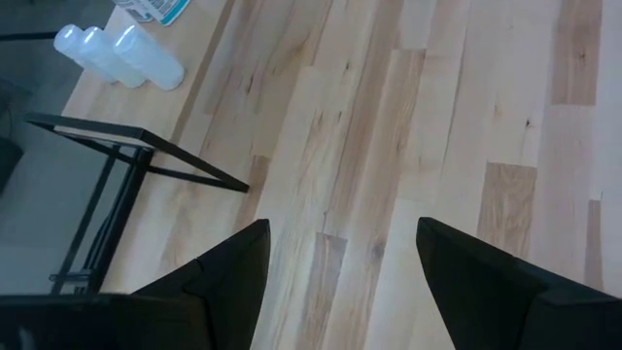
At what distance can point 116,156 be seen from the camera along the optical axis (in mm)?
463

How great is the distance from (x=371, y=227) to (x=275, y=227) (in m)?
0.123

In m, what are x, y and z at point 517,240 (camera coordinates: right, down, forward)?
(0.199, 0.061, 0.306)

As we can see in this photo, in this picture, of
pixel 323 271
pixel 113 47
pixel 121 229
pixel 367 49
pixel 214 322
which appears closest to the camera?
pixel 214 322

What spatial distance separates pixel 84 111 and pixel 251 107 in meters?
0.210

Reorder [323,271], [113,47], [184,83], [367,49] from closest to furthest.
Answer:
1. [113,47]
2. [184,83]
3. [323,271]
4. [367,49]

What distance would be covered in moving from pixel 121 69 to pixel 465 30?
40.2 centimetres

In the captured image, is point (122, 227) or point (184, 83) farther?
point (122, 227)

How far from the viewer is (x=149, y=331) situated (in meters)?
0.043

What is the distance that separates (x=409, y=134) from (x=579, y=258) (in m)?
0.202

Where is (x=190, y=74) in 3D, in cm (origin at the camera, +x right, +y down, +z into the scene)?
(-13.0, -10.9, 32.8)

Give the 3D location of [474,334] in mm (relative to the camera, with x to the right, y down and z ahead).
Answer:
(38, 37, 74)

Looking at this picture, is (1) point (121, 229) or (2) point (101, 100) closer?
(2) point (101, 100)

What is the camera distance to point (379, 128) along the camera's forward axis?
0.394 m

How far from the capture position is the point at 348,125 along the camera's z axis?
16.17 inches

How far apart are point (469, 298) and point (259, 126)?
1.365 ft

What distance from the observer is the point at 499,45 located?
37.3 centimetres

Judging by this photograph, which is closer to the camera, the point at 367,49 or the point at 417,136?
the point at 417,136

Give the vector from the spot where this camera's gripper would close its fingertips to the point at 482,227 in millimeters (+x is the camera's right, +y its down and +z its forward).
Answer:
(162, 32, 211)

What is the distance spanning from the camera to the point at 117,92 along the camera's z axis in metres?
0.361

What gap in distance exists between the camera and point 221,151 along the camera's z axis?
1.551 feet

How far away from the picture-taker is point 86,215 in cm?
51.6

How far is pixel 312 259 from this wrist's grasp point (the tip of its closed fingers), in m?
0.274

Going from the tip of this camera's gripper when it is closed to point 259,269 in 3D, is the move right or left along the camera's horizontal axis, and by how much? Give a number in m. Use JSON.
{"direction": "left", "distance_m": 0.026}

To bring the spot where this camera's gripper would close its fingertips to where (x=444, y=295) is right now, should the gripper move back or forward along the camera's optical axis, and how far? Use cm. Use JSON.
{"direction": "back", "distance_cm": 2.3}

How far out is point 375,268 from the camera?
34.4 cm

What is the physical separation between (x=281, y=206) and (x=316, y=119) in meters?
0.128
